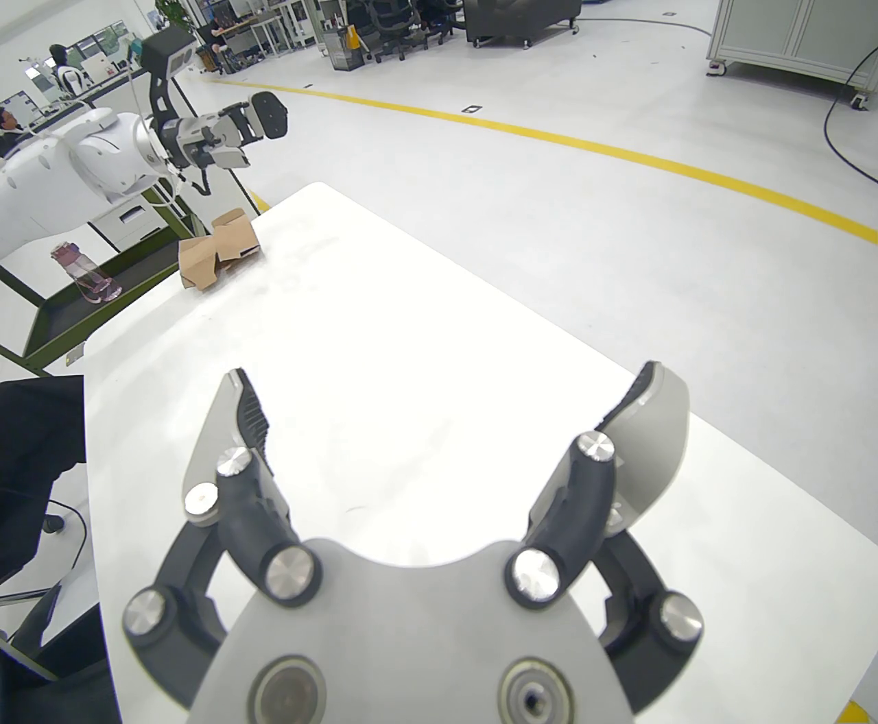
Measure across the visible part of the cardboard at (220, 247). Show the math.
True span: about 15.3 cm
Edge pixels: (180, 272), (252, 228)
Span in the image = sqrt((252 - 180)^2 + (272 - 228)^2) = 84 px
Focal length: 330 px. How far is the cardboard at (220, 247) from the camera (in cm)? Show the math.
Depth = focal length * true span / span in the image = 330 * 15.3 / 84 = 60.1 cm
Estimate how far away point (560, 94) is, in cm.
216.7
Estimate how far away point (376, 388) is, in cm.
39.6
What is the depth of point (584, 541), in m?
0.06
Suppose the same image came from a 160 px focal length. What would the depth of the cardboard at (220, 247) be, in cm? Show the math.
Depth = focal length * true span / span in the image = 160 * 15.3 / 84 = 29.1 cm
